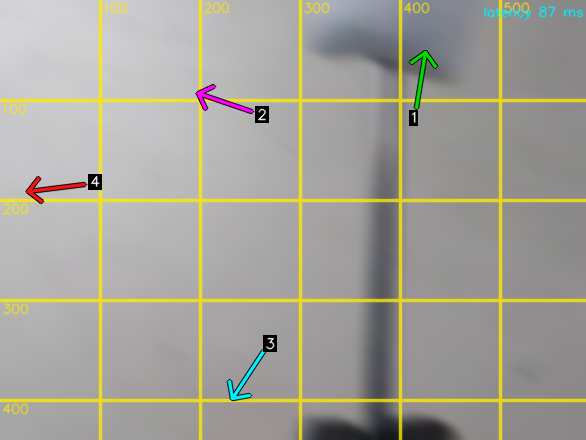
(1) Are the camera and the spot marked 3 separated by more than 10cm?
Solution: yes
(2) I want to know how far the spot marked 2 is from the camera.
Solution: 24.2cm
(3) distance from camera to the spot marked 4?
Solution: 25.9cm
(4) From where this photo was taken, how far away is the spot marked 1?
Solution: 10.4cm
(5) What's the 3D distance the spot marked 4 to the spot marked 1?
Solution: 17.1cm
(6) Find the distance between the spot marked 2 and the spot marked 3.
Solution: 6.6cm
